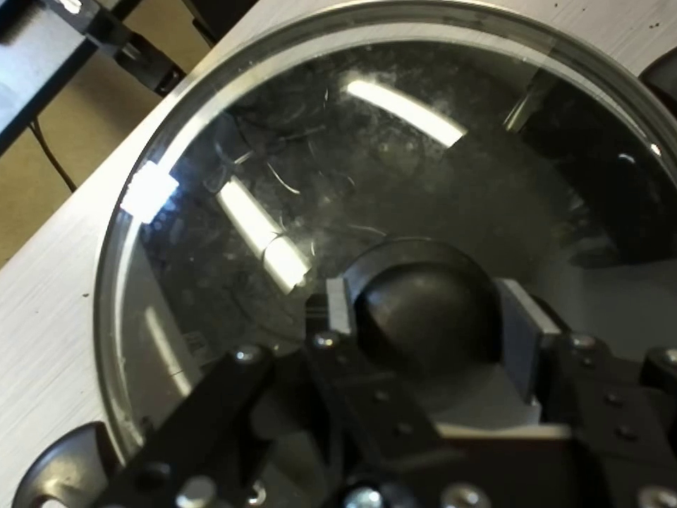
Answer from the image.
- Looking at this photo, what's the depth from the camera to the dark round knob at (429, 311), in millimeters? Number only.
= 152
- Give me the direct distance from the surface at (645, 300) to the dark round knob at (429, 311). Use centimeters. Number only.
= 9.6
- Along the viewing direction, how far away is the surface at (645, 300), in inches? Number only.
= 7.6
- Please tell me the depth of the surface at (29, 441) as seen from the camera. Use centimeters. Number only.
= 33.2
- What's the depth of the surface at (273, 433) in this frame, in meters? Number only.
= 0.117
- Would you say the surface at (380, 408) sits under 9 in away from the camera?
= Yes.
